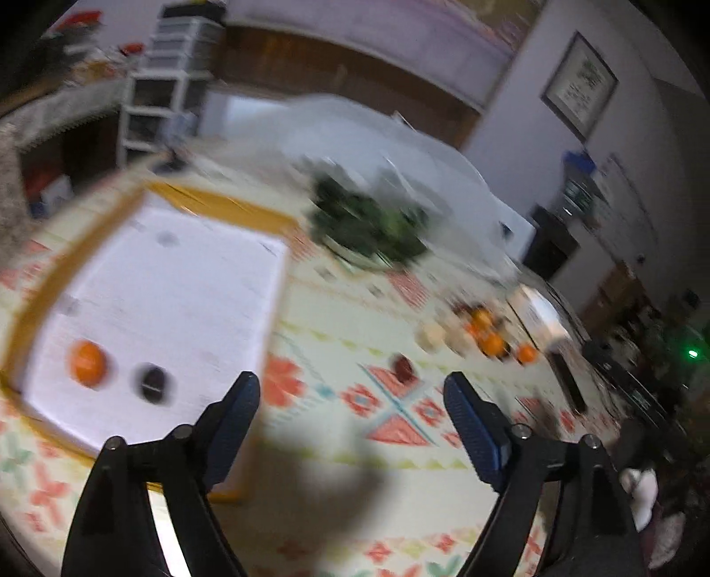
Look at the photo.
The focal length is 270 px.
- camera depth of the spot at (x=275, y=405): 204 mm
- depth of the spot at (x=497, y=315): 473 mm
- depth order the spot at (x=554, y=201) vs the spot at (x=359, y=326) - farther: the spot at (x=554, y=201)
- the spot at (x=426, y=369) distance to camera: 302 mm
